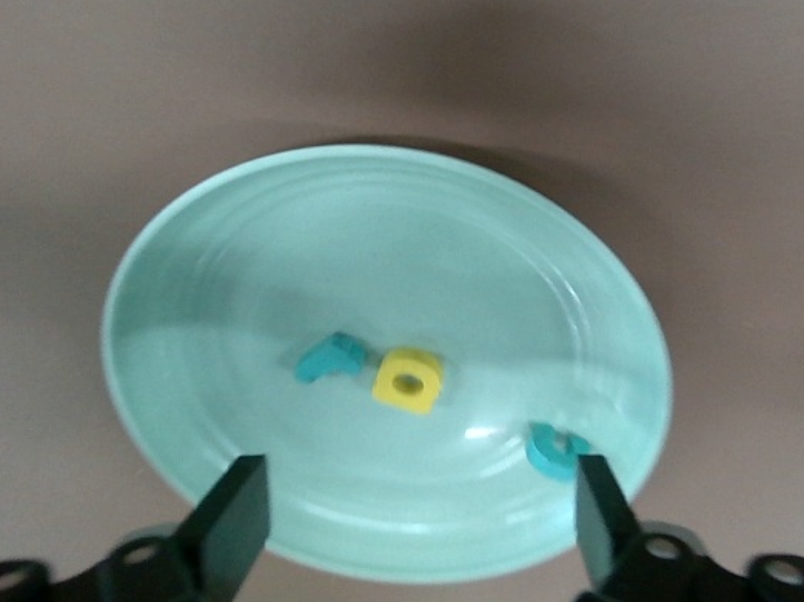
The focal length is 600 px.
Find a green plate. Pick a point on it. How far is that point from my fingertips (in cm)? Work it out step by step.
Where the fingertips would meet: at (423, 474), depth ≈ 16.4 cm
Green plate: at (385, 245), depth ≈ 20.3 cm
Forward = object depth − fingertip depth = 20.3 − 16.4 = 3.9 cm
Right of the fingertips ≈ -1.5 cm
Down from the fingertips ≈ -6.3 cm
Total distance = √(forward² + right² + down²) = √(3.9² + (-1.5)² + (-6.3)²) = 7.6 cm
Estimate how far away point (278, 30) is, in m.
0.175
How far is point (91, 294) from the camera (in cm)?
22.5
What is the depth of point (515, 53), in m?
0.175
